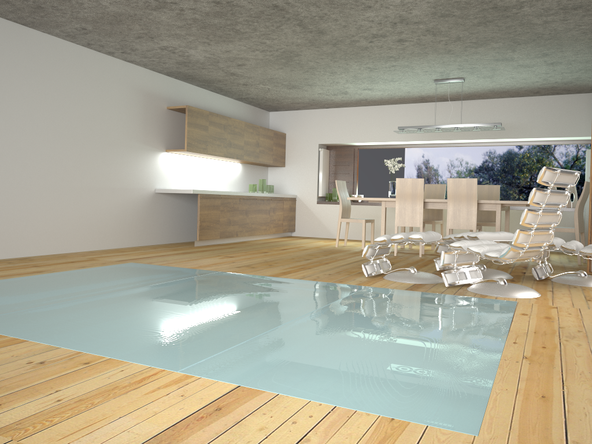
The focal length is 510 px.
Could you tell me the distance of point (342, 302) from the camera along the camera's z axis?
3481mm

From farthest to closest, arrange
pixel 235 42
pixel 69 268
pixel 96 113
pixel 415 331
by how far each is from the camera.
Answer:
pixel 96 113
pixel 235 42
pixel 69 268
pixel 415 331

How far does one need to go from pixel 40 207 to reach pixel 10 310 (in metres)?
3.00

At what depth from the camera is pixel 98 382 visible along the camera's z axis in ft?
6.08

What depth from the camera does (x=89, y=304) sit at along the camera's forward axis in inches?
125

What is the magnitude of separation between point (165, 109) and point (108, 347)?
5644mm

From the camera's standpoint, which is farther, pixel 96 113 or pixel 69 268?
pixel 96 113

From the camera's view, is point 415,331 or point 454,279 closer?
point 415,331

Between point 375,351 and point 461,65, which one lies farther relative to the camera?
point 461,65

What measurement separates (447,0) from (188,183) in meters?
4.84

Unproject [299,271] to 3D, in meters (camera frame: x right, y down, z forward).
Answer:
(0.03, 0.63, 4.96)

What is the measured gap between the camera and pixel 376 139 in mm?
9268

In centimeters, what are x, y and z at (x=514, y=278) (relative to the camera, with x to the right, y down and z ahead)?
(207, 68, 484)

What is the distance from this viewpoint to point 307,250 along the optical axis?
7.18 meters

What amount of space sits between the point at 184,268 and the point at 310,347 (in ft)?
9.21

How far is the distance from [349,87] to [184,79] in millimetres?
2494

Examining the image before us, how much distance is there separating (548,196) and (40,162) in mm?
5031

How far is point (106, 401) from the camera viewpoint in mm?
1684

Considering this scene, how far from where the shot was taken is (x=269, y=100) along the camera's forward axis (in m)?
9.05

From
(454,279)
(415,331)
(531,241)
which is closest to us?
(415,331)

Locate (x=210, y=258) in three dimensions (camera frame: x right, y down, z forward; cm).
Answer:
(-97, 59, 581)

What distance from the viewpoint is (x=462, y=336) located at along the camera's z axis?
2656 millimetres

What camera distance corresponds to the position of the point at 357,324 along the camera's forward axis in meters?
2.84
